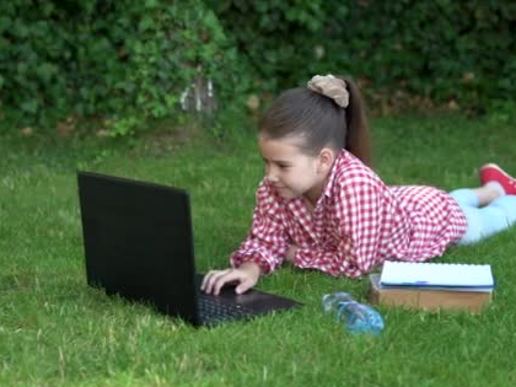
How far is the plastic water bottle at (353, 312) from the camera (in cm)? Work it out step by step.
Opposite edges: (322, 297), (381, 330)
Actual size ~ 25.1 cm
Size in the image = sqrt((381 - 322)**2 + (330 - 297)**2) = 68 px
Focal length ~ 1130 px
Depth = focal length * actual size / size in the image = 1130 * 25.1 / 68 = 417.1 cm
